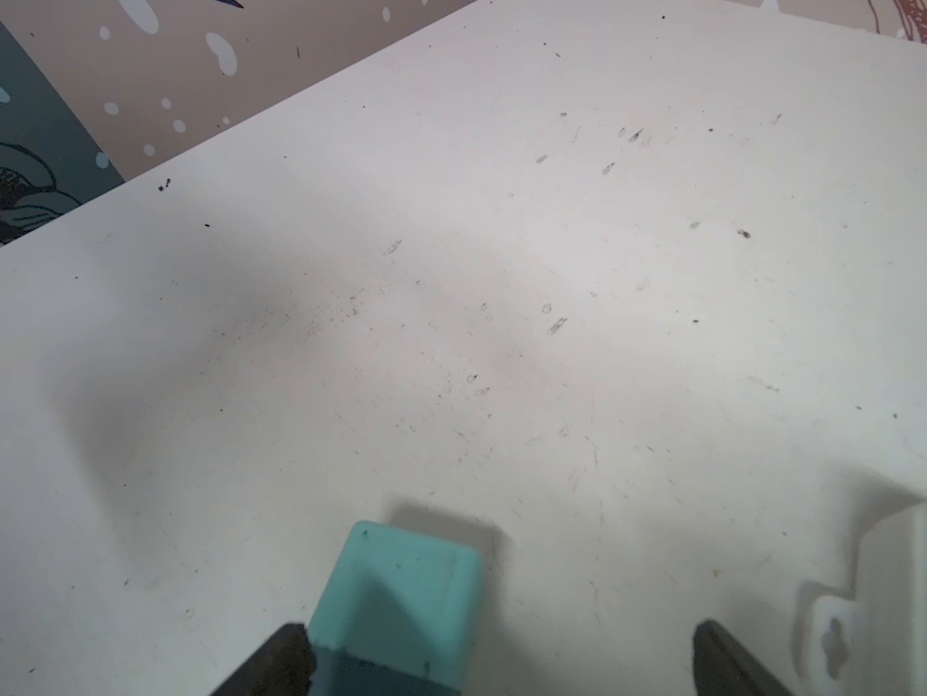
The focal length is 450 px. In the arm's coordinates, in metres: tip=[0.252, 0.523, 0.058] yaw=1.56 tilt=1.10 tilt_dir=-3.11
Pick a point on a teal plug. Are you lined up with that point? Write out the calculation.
Teal plug: at (397, 637)
Spot straight below the gripper: (508, 667)
Error right in the image ≈ -0.026 m
Error up in the image ≈ 0.004 m
Image right, in the arm's axes = (cos(yaw), sin(yaw)) = (cos(1.56), sin(1.56)) = (0.011, 1.000)
Image up, in the arm's axes = (-sin(yaw), cos(yaw)) = (-1.000, 0.011)
Move = error right * image right + error up * image up = -0.026 * (0.011, 1.000) + 0.004 * (-1.000, 0.011) = (-0.004, -0.026) m
New position = tip + move = (0.252, 0.523) + (-0.004, -0.026) = (0.248, 0.497) m
Length of the move = sqrt((-0.004)^2 + (-0.026)^2) = 0.026 m
Lined up (within 0.02 m)? 0.026 >= 0.02, so no
